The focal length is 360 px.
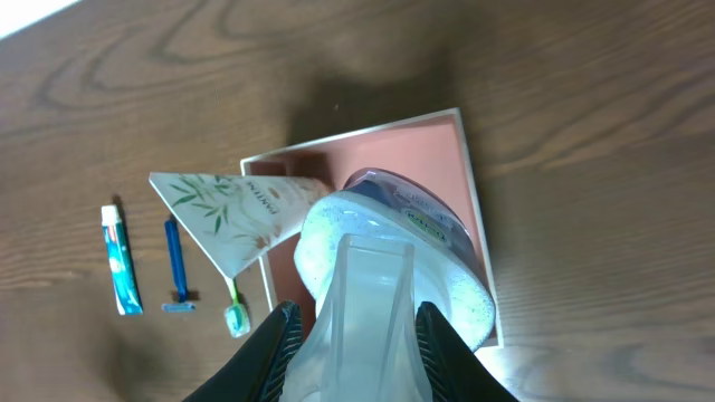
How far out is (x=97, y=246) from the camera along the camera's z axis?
484mm

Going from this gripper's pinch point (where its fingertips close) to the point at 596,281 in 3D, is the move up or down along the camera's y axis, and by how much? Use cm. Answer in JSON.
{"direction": "down", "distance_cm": 4.4}

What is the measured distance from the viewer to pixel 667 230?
325 mm

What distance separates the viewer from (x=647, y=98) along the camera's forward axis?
32.1 centimetres

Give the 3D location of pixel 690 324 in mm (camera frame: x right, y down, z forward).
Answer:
(306, 114, 327)

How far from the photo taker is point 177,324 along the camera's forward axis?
1.519 ft

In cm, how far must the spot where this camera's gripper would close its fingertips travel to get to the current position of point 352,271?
1.9

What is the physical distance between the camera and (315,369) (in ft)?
0.280

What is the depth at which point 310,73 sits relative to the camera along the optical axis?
39.4 cm

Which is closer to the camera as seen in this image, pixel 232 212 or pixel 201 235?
pixel 201 235

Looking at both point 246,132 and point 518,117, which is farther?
point 246,132

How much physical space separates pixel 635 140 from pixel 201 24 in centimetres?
46.8

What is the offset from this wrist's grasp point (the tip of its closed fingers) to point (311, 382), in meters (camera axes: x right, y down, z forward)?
(-0.010, 0.008, -0.011)

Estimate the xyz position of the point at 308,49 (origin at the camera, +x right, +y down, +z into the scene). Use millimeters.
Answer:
(-49, -162, 392)

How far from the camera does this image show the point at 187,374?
1.526ft

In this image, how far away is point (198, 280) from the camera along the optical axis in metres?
0.450

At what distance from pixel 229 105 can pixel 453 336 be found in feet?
1.335

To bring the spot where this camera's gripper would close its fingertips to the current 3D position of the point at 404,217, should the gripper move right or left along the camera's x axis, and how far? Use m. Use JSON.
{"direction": "right", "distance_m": 0.019}

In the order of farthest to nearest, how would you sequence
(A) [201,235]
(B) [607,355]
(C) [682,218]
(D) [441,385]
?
(B) [607,355] → (C) [682,218] → (A) [201,235] → (D) [441,385]

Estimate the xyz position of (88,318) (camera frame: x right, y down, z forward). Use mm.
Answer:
(-368, 166, 498)

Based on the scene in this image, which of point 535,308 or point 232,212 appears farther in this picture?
point 535,308

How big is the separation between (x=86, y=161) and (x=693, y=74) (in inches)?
26.48

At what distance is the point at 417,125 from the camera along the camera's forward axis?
12.55 inches

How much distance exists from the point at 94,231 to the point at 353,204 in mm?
498

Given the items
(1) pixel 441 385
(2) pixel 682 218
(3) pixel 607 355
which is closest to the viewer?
(1) pixel 441 385

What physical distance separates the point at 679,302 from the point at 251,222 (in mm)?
382

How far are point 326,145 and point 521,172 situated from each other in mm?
190
